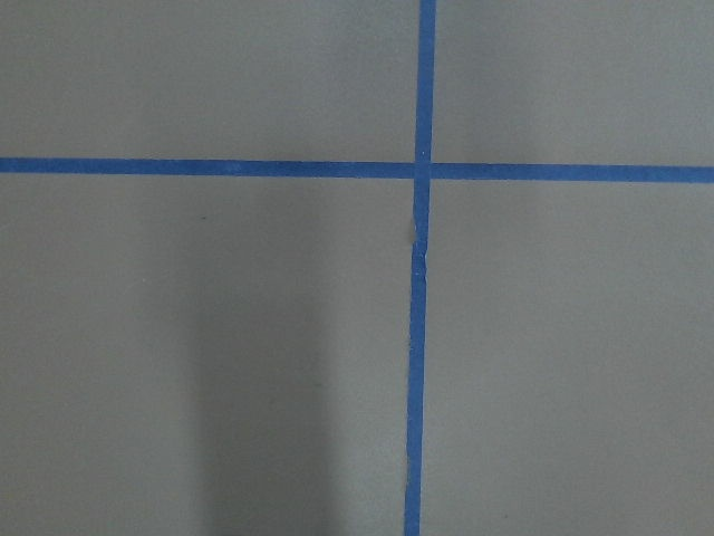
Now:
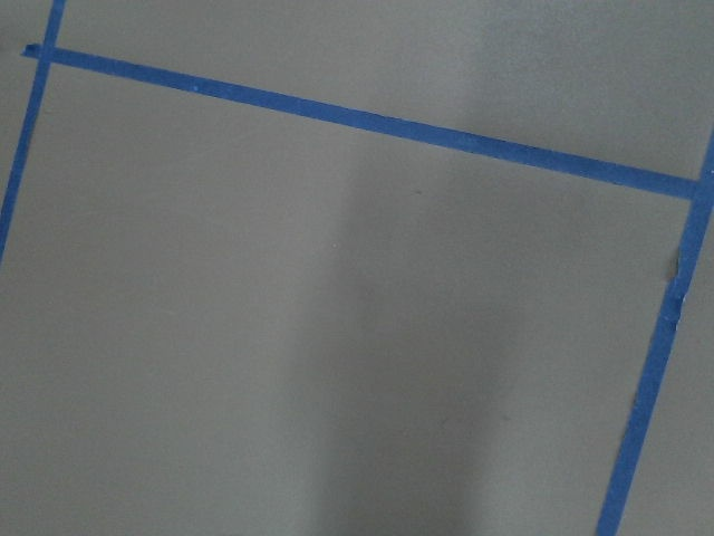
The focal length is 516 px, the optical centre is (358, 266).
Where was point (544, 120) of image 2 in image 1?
[289, 137]
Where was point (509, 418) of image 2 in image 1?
[321, 383]
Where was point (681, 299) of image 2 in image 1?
[423, 257]
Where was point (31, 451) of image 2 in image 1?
out of view
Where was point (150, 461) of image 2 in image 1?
[28, 511]
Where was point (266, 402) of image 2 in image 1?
[119, 429]
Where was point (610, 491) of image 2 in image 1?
[410, 418]
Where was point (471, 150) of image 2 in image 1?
[237, 173]
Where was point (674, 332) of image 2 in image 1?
[425, 283]
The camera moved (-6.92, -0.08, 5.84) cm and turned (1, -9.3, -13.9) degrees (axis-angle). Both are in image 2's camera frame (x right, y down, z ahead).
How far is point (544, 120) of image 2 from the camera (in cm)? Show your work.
Same point in image 1: (289, 137)
Lens distortion: small
Corrected for the turn = (289, 137) rotated by (-1, 9.3, 13.9) degrees = (404, 144)
Parallax in x = 404 − 544 = -140 px
Pixels from centre = 404 − 358 = 46 px
Depth = (focal length × move right − pixels from centre × move ahead) ÷ parallax = (516 × (-6.92) − 46 × 5.84) ÷ (-140) = (-3570.72 − 268.64) ÷ (-140) = -3839.36 ÷ (-140) = 27.4 cm
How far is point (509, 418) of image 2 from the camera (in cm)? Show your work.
Same point in image 1: (321, 383)
Lens distortion: small
Corrected for the turn = (321, 383) rotated by (-1, 9.3, 13.9) degrees = (376, 390)
Parallax in x = 376 − 509 = -133 px
Pixels from centre = 376 − 358 = 18 px
Depth = (focal length × move right − pixels from centre × move ahead) ÷ parallax = (516 × (-6.92) − 18 × 5.84) ÷ (-133) = (-3570.72 − 105.12) ÷ (-133) = -3675.84 ÷ (-133) = 27.6 cm
